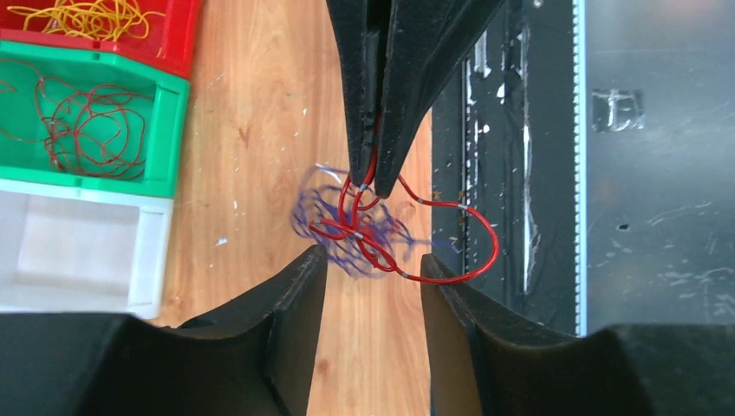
The gap between the jaw tips and the red bin located at column 161, row 49 is about 14 inches.
The picture puts the white plastic bin located at column 82, row 237 at a depth of 16 inches.
To line the gripper up with the white plastic bin located at column 82, row 237, it needs to move 13 inches to the left.
